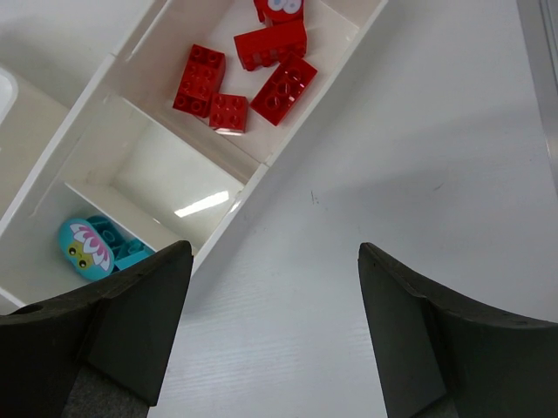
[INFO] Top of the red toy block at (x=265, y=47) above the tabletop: 3.7 cm
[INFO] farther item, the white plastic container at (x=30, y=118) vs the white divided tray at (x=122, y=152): the white divided tray
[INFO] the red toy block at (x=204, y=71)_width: 3.4 cm
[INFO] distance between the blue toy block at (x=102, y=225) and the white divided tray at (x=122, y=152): 7.1 cm
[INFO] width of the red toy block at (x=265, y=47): 2.9 cm
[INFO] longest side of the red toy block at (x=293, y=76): 6.2 cm
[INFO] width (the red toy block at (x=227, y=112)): 3.4 cm
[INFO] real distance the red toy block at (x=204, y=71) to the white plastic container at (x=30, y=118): 14.9 cm
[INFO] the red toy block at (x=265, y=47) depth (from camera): 29.8 cm
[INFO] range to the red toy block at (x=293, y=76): 31.2 cm
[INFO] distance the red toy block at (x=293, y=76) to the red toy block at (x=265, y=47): 3.5 cm
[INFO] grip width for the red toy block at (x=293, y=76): 3.1 cm
